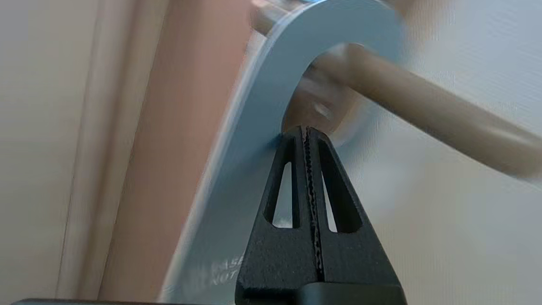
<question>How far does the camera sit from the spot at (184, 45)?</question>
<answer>47.6cm</answer>
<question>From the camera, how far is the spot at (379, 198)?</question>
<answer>18.2cm</answer>
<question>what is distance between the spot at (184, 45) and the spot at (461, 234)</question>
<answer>44.7cm</answer>
